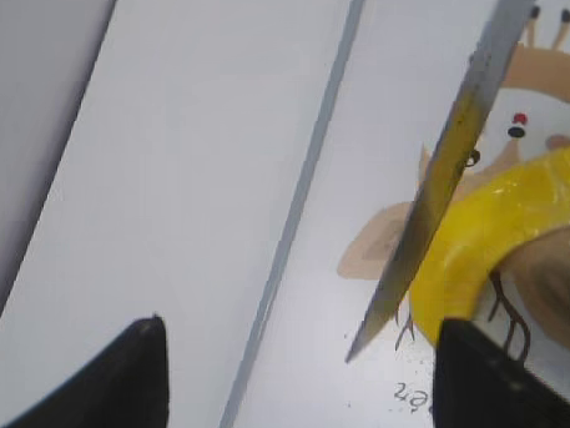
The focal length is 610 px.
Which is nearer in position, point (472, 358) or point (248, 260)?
point (472, 358)

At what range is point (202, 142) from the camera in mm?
386

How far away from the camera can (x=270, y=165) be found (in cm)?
36.7

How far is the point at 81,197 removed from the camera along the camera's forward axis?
41.5 centimetres

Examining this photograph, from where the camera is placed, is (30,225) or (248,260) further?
(30,225)

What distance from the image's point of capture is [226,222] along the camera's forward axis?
0.374 m

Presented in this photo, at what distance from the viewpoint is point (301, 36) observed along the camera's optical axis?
36.9 centimetres

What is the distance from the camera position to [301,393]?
339mm

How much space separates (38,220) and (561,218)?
0.351 metres

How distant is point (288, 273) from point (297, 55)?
13.2 centimetres

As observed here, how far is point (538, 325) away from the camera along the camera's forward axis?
300 millimetres

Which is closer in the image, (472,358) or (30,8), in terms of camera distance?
(472,358)

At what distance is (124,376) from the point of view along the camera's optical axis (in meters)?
0.095

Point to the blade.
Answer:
(447,160)

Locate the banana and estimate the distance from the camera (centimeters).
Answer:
(534, 215), 27.9 centimeters

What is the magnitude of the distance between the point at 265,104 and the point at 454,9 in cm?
12.0

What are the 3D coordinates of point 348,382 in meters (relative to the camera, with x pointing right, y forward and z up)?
(0.034, 0.330, -0.090)

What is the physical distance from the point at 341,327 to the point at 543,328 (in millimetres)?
101

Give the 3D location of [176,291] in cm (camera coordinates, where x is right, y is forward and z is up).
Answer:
(-6.7, 38.1, -4.8)
